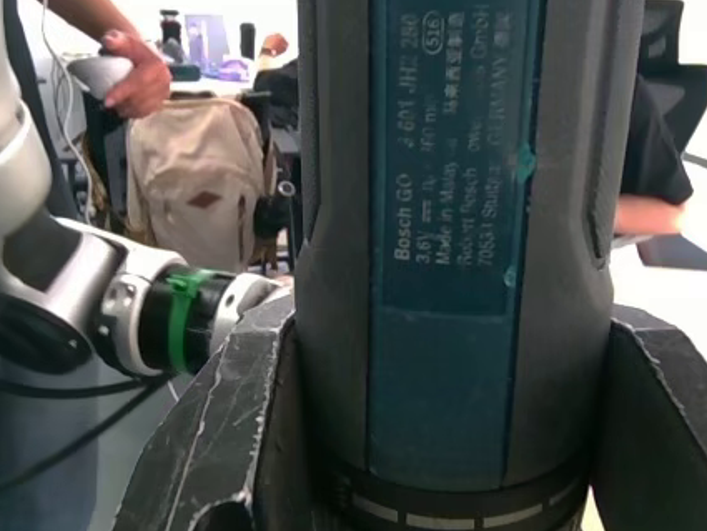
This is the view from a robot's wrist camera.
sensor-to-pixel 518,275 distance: 6 cm.
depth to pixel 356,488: 8 cm.
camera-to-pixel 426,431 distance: 7 cm.
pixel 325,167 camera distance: 7 cm.
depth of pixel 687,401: 6 cm.
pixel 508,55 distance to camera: 6 cm.
